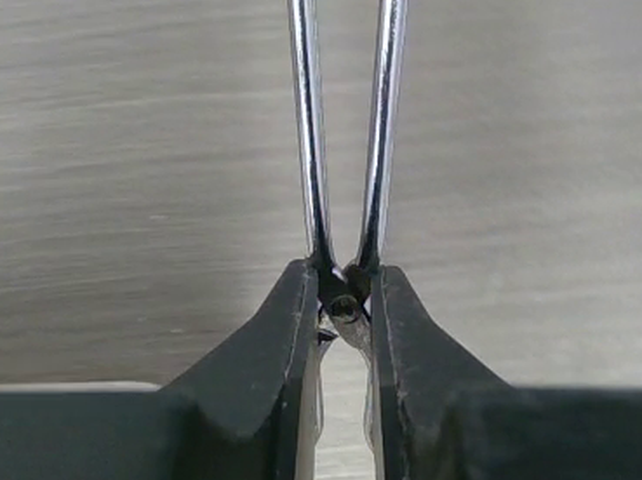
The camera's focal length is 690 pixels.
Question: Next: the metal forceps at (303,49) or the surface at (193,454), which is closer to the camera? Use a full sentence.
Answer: Between the surface at (193,454) and the metal forceps at (303,49), the nearer to the camera turns out to be the surface at (193,454).

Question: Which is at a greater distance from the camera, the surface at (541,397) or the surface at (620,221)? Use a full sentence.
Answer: Of the pair the surface at (541,397) and the surface at (620,221), the one farther out is the surface at (620,221).

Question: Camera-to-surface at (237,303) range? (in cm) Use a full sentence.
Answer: The camera sees the surface at (237,303) at a depth of 38.6cm.

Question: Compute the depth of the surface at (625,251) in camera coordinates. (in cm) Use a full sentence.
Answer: The surface at (625,251) sits 36.6cm from the camera.

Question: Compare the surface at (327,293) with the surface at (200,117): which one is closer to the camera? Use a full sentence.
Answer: Between the surface at (327,293) and the surface at (200,117), the one closer to the camera is the surface at (327,293).

